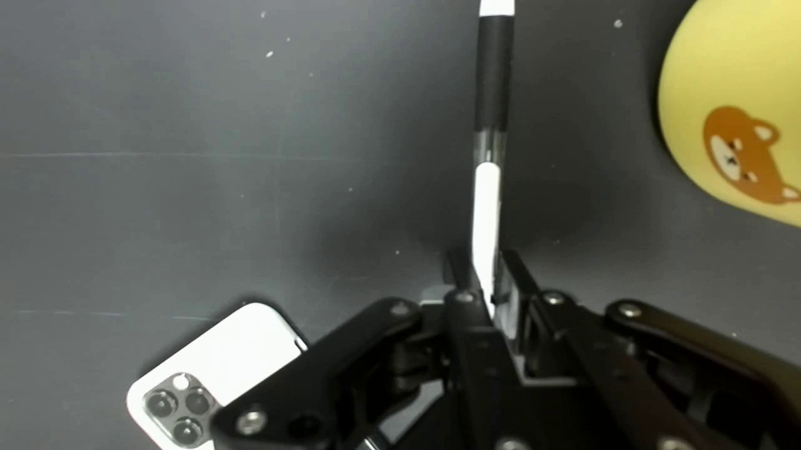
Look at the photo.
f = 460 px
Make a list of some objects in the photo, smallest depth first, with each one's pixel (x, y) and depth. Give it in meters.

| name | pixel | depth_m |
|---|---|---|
| yellow object with bear | [729, 92] | 0.117 |
| white smartphone | [174, 403] | 0.185 |

